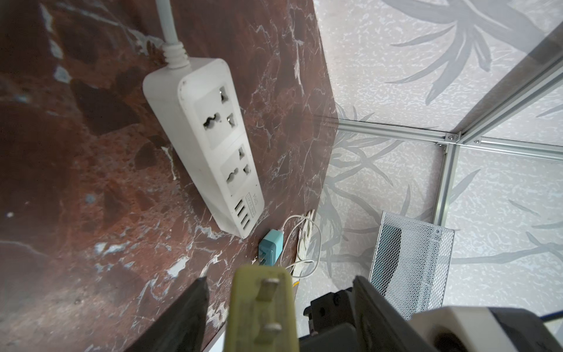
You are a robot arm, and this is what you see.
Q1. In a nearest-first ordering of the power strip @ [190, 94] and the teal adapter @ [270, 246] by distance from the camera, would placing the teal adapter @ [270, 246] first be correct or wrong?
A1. wrong

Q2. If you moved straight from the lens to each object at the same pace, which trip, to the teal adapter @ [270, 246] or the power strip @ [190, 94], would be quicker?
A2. the power strip

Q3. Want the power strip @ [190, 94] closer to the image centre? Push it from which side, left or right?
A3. left

